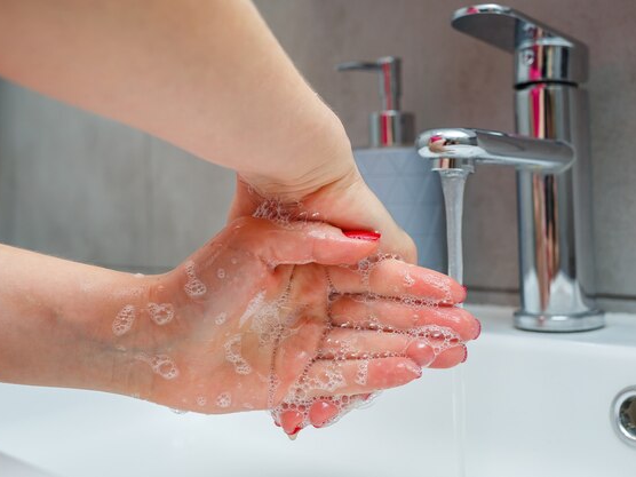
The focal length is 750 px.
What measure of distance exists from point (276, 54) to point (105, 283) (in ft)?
0.78

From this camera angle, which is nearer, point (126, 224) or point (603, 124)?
point (603, 124)

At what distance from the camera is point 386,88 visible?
2.39 feet

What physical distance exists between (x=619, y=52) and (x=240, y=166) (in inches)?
16.5

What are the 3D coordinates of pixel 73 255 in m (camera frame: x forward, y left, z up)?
(1.20, 0.39, -0.03)

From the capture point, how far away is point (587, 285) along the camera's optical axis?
0.64 metres

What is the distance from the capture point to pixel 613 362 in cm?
56

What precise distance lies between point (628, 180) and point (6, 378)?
0.52 meters

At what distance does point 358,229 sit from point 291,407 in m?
0.13

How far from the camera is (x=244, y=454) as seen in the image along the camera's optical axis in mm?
683

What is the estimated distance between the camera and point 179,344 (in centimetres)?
48

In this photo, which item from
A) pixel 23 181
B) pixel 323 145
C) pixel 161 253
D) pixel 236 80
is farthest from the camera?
pixel 23 181

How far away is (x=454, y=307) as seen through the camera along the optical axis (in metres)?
0.48

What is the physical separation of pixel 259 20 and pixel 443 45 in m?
0.45

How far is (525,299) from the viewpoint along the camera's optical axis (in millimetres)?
649

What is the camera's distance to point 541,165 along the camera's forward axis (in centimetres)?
61

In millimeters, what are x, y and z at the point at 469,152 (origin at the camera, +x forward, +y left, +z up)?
(520, -106, 60)

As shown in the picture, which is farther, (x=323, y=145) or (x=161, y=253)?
(x=161, y=253)

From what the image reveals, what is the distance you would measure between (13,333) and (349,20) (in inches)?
20.1

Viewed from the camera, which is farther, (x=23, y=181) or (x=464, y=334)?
(x=23, y=181)

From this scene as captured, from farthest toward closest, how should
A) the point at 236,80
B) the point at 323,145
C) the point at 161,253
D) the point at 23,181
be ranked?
1. the point at 23,181
2. the point at 161,253
3. the point at 323,145
4. the point at 236,80

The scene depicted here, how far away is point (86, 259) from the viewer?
1169mm

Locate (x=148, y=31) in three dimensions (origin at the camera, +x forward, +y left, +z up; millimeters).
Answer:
(298, 68, 82)
